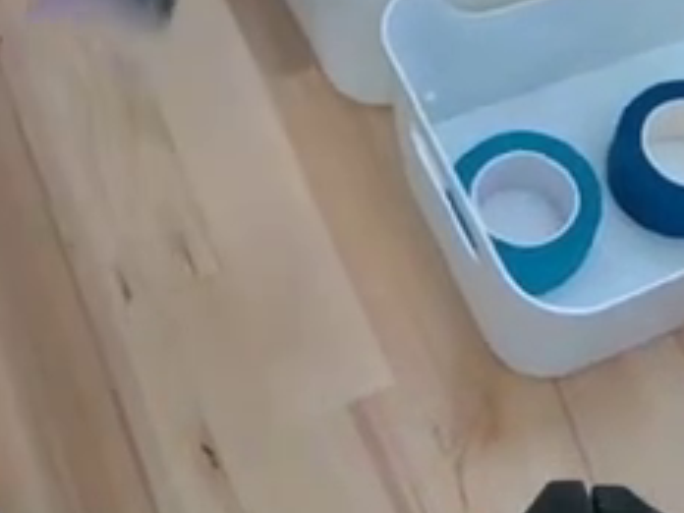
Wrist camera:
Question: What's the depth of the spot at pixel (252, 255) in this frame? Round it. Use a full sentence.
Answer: The depth of the spot at pixel (252, 255) is 39 centimeters.

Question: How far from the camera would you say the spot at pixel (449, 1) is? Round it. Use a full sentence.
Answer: The distance between the camera and the spot at pixel (449, 1) comes out to 36 centimeters.

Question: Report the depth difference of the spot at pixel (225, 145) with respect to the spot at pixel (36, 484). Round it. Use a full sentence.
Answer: Behind the spot at pixel (36, 484), at a greater camera distance, sits the spot at pixel (225, 145), by 6 centimeters.

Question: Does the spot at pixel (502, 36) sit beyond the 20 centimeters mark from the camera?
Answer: yes

